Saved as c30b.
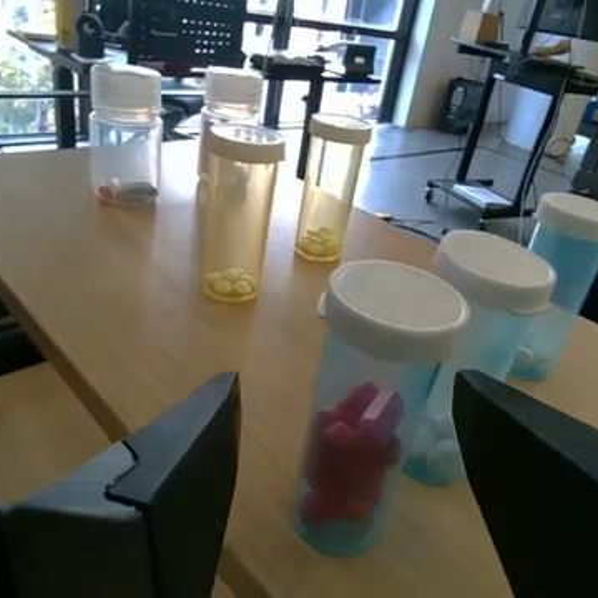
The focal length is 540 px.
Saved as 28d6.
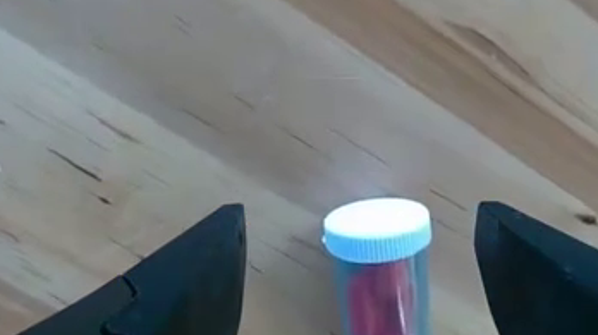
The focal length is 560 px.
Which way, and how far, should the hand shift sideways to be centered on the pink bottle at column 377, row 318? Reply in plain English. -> Probably 0.3cm to the right.
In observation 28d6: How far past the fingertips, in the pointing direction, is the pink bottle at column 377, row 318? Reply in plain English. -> About 0.8cm, forward only.
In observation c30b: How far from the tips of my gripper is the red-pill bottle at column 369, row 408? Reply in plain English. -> 1.2cm from the fingertips.
